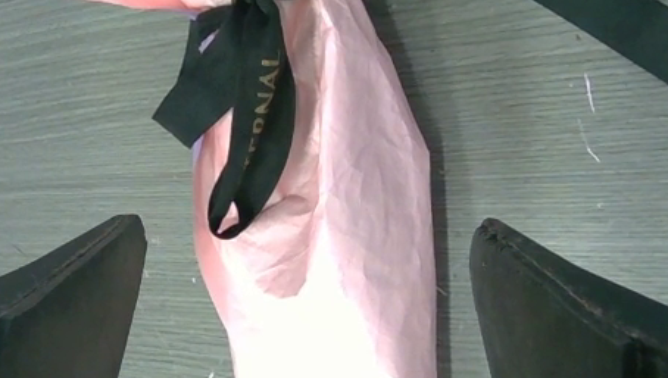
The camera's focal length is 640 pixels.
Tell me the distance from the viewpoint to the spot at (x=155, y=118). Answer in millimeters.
310 mm
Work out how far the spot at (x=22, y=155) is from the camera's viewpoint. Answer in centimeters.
41.4 cm
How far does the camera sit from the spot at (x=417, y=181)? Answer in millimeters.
278 mm
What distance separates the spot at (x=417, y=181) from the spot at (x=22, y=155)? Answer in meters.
0.278 m
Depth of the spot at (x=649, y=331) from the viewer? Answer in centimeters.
8.2 cm
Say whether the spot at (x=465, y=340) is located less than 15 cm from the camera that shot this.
no
